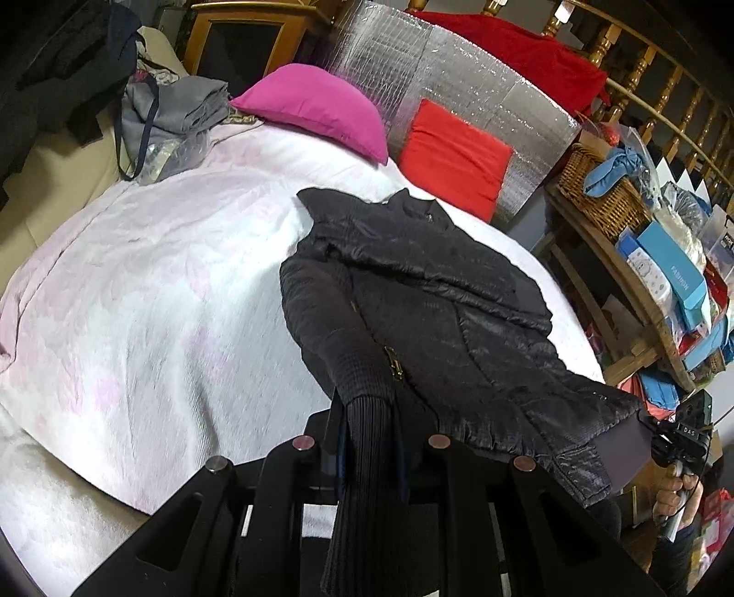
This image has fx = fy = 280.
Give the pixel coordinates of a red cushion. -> (454, 156)
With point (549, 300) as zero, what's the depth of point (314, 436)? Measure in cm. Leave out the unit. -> -56.7
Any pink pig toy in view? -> no
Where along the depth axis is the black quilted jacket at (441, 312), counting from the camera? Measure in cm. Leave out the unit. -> 38.1
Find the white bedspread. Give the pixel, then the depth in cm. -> (152, 285), 25.3 cm
